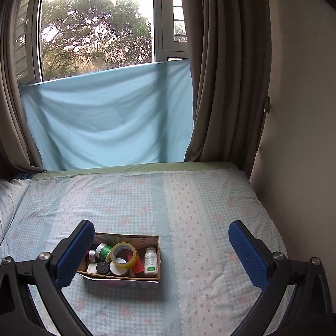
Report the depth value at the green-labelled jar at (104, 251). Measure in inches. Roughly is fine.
20in
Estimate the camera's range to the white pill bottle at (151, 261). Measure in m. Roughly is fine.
0.50m
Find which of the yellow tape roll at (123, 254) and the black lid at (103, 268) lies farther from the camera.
the yellow tape roll
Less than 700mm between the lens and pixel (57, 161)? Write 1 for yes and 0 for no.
0
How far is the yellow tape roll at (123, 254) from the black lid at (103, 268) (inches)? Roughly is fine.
4in
